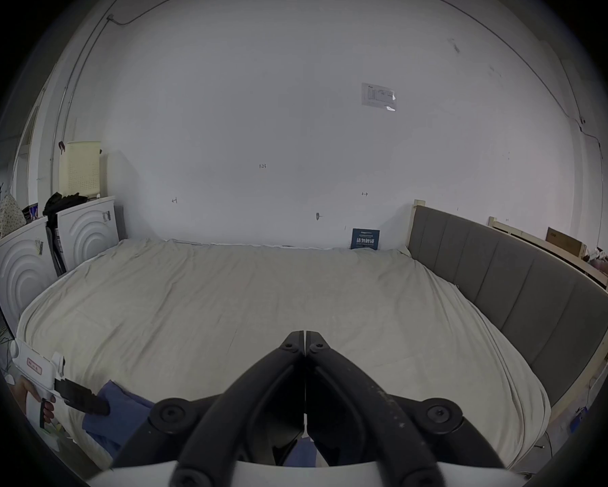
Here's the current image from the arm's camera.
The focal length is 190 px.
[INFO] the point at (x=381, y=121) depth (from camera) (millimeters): 951
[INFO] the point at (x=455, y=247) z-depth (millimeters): 634
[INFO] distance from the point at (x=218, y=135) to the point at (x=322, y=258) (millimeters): 963
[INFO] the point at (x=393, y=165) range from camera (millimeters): 1031
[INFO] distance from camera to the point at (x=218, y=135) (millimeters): 992
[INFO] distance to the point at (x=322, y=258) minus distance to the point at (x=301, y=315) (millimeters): 441
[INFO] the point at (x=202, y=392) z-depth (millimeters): 270
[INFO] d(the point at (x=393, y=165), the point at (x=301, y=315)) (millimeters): 1009
